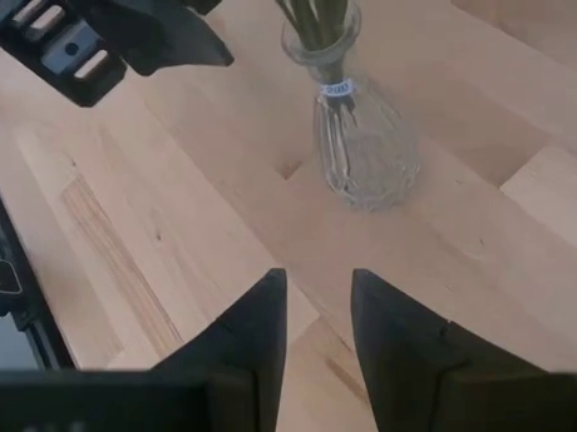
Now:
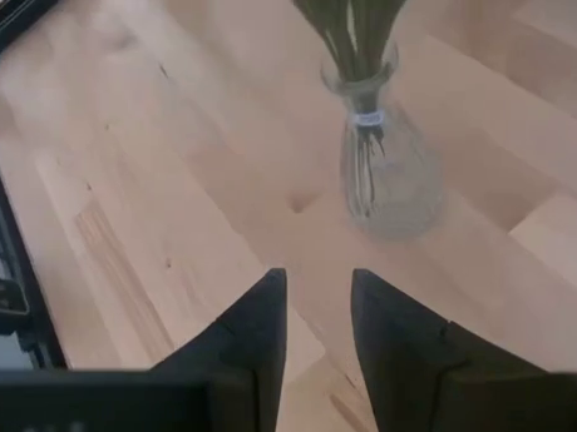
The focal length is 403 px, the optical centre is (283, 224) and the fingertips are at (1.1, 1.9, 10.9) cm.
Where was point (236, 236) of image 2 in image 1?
[225, 205]
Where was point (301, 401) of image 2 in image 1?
[298, 365]
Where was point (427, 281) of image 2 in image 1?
[418, 245]
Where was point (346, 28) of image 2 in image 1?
out of view
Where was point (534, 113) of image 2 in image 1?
[522, 61]
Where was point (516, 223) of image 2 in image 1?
[507, 177]
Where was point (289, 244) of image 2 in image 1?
[280, 214]
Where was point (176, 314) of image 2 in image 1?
[167, 284]
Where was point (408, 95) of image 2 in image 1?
[380, 53]
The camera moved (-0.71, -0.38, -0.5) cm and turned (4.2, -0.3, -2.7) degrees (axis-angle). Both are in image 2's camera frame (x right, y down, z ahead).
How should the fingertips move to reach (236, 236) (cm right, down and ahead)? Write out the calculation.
In image 1: (225, 205)
Lens distortion: small
With the camera's turn undone = (225, 205) rotated by (-4.2, 0.3, 2.7) degrees = (227, 232)
Shift in x = 227 - 236 = -9 px, too small to triangulate
Depth by eye ≈ 33.5 cm
Right of the camera = (x - centre x) * depth / focal length = (236 - 283) * 33.5 / 403 = -3.9 cm
Down from the camera = (y - centre y) * depth / focal length = (236 - 224) * 33.5 / 403 = 1.0 cm
Offset = (right, down, depth) - fingertips = (-3.9, 1.0, 33.5) - (1.1, 1.9, 10.9) = (-5.0, -0.9, 22.6) cm
If I closed now, would that point be between the fingertips? no
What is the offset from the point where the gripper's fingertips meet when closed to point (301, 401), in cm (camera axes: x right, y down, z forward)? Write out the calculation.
In image 1: (298, 365)
Lens distortion: small
With the camera's turn undone = (298, 365) rotated by (-4.2, 0.3, 2.7) degrees = (293, 400)
Shift in x = 293 - 301 = -8 px, too small to triangulate
Depth by eye ≈ 26.9 cm
Right of the camera = (x - centre x) * depth / focal length = (301 - 283) * 26.9 / 403 = 1.2 cm
Down from the camera = (y - centre y) * depth / focal length = (401 - 224) * 26.9 / 403 = 11.8 cm
Offset = (right, down, depth) - fingertips = (1.2, 11.8, 26.9) - (1.1, 1.9, 10.9) = (0.1, 9.9, 16.0) cm
If I closed now, would that point be between the fingertips? no
